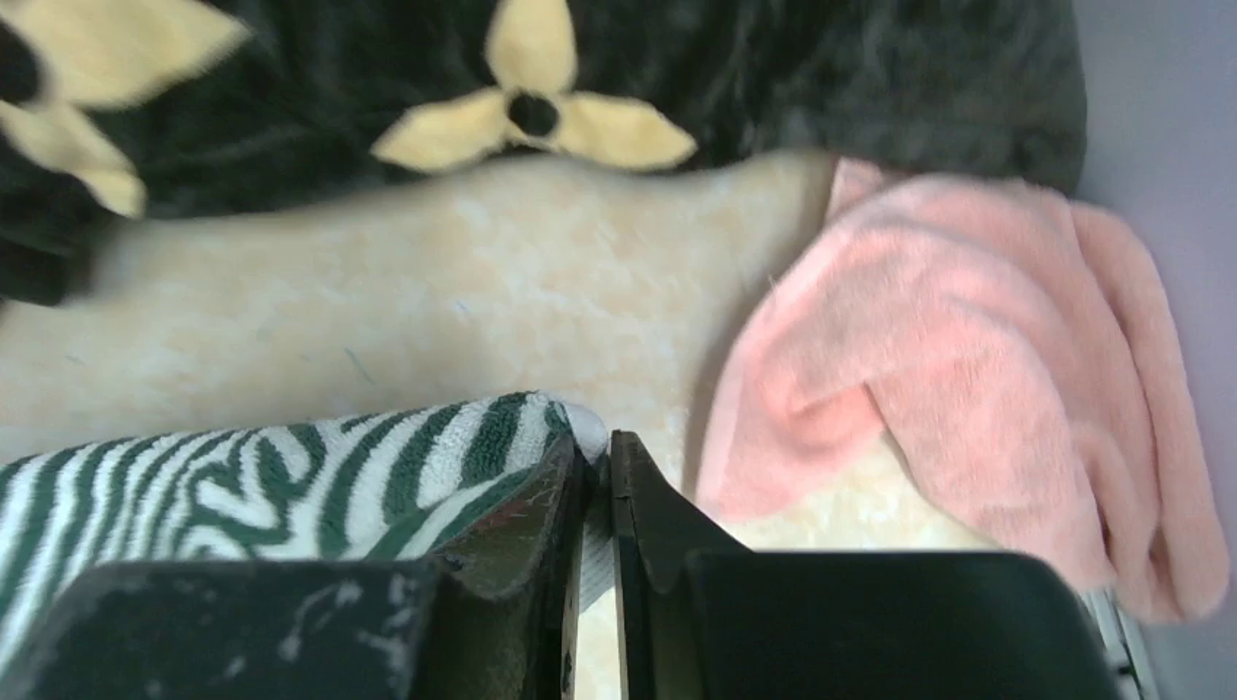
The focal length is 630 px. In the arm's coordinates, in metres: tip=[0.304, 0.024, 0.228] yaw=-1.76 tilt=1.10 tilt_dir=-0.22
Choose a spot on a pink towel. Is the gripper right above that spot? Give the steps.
Pink towel: at (947, 366)
Going straight down, the gripper lands at: (589, 477)
Offset right in the picture ≈ 0.180 m
Offset up in the picture ≈ 0.054 m
Picture right, in the arm's axes = (cos(yaw), sin(yaw)) = (cos(-1.76), sin(-1.76)) = (-0.188, -0.982)
Picture up, in the arm's axes = (-sin(yaw), cos(yaw)) = (0.982, -0.188)
Move = offset right × picture right + offset up × picture up = 0.180 × (-0.188, -0.982) + 0.054 × (0.982, -0.188) = (0.019, -0.187) m
Goal = tip + move = (0.304, 0.024) + (0.019, -0.187) = (0.323, -0.163) m
Length of the move = √(0.019² + (-0.187)²) = 0.188 m
Lined up (within 0.02 m)? 0.188 ≥ 0.02, so no
